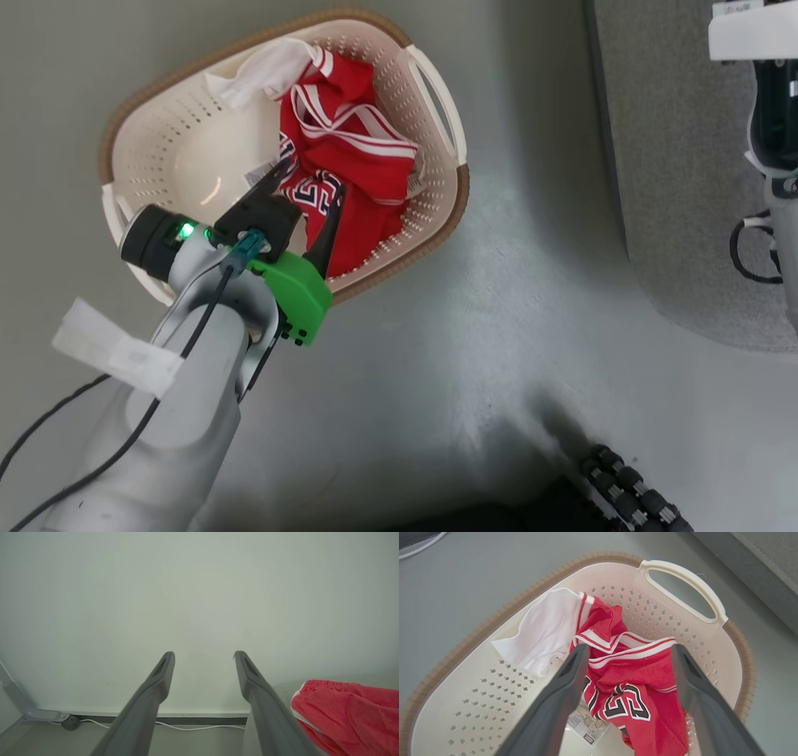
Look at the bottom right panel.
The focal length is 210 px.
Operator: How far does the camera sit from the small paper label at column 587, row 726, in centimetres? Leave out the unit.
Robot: 27.7
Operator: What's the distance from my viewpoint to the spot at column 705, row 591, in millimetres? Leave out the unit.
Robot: 189
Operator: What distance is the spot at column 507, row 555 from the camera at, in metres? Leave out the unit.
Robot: 0.374
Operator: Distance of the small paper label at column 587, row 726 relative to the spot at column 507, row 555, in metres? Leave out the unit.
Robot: 0.317
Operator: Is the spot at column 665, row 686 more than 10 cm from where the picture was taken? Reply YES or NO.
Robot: YES.
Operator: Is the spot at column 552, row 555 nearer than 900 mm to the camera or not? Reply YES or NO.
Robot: YES.
